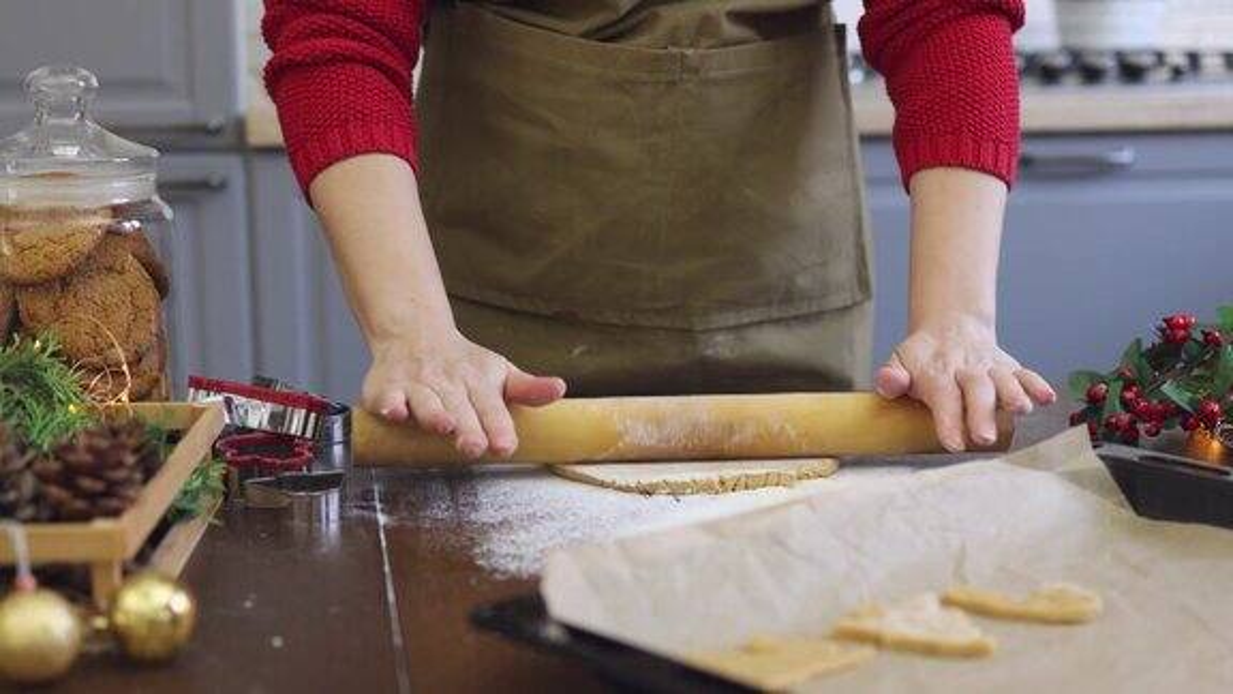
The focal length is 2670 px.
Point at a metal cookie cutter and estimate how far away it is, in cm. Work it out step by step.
Position in the image: (300, 495)
Edges: (245, 491), (341, 498)
Span in the image = √((341 - 245)² + (498 - 491)²) = 96 px
Real span ≈ 5.8 cm
Distance from the camera = focal length × real span / span in the image = 2670 × 5.8 / 96 = 161.3 cm
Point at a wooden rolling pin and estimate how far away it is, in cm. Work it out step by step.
Position in the image: (679, 431)
Edges: (352, 438), (1007, 425)
Span in the image = √((1007 - 352)² + (438 - 425)²) = 655 px
Real span ≈ 42.4 cm
Distance from the camera = focal length × real span / span in the image = 2670 × 42.4 / 655 = 172.8 cm
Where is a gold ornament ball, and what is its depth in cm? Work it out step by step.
Position in the image: (153, 617)
Edges: (153, 572), (153, 660)
Span in the image = 660 - 572 = 88 px
Real span ≈ 4.3 cm
Distance from the camera = focal length × real span / span in the image = 2670 × 4.3 / 88 = 130.5 cm
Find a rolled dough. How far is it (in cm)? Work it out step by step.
Position in the image: (698, 476)
Edges: (557, 474), (838, 468)
Span in the image = √((838 - 557)² + (474 - 468)²) = 281 px
Real span ≈ 17.7 cm
Distance from the camera = focal length × real span / span in the image = 2670 × 17.7 / 281 = 168.2 cm
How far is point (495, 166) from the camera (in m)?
2.015
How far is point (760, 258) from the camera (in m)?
2.015
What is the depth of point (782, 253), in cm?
202.6
